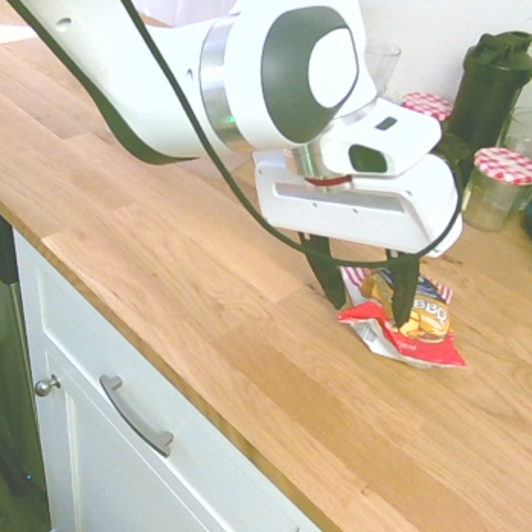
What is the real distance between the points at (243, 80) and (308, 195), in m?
0.20
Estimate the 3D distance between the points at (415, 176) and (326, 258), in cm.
16.4
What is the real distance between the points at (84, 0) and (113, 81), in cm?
5.8
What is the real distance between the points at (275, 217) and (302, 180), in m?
0.07
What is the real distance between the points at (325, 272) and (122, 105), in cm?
27.6
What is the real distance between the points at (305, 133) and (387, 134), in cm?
9.7
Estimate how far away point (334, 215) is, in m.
0.54
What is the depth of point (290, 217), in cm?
58.2
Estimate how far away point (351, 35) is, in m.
0.41
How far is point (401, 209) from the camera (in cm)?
47.7
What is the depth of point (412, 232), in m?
0.48
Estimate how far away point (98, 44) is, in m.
0.40
